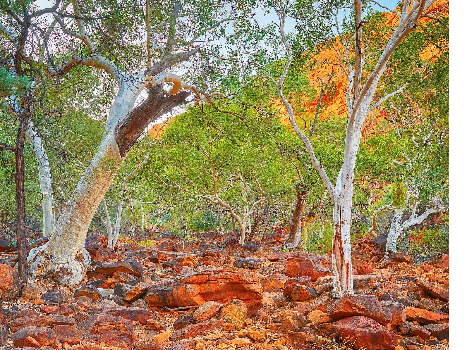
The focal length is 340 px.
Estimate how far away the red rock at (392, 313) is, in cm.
379.1
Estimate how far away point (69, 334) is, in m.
3.28
